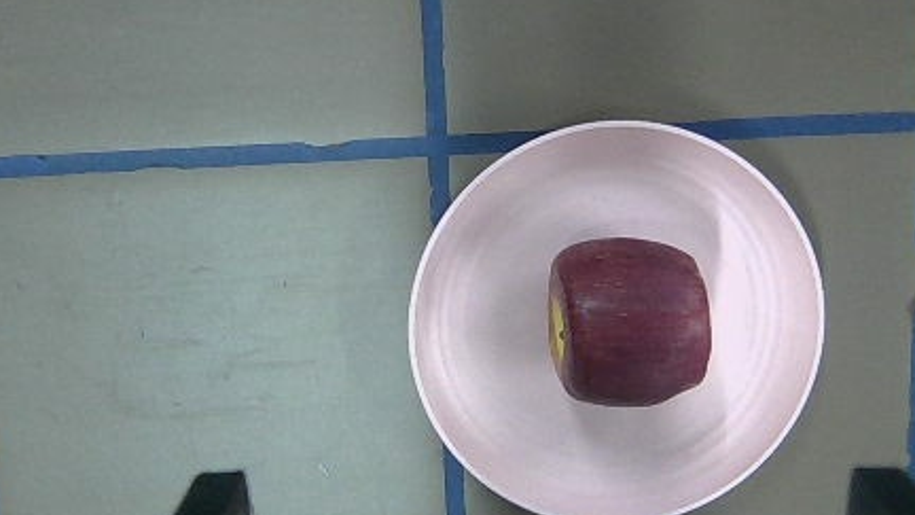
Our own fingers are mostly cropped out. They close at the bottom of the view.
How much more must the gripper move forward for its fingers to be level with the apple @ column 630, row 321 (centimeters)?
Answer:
25.1 cm along the approach axis.
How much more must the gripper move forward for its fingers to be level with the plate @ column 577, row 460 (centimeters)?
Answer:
32.0 cm along the approach axis.
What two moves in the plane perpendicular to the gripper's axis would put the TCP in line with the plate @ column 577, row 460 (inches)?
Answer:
Go 1.3 in right and 5.2 in down.
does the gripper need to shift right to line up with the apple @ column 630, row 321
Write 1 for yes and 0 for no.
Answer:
1
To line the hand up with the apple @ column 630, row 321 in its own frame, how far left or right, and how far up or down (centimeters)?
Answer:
Move the gripper 4.7 cm right and 4.1 cm down.
